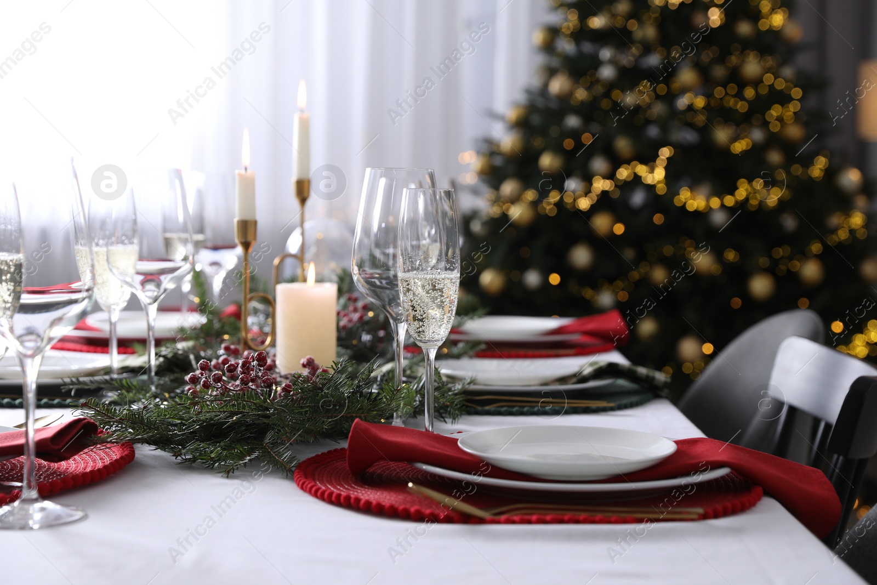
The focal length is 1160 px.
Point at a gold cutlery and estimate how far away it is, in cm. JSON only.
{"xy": [555, 509], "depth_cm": 91.6}
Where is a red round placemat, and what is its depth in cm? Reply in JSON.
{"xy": [419, 508], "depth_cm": 90.2}
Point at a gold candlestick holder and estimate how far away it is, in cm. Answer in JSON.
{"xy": [246, 247], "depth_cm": 137.1}
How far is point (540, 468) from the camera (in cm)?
92.7
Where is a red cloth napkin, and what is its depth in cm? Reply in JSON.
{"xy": [684, 461], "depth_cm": 96.5}
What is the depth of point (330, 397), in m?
1.07
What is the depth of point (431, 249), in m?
1.05
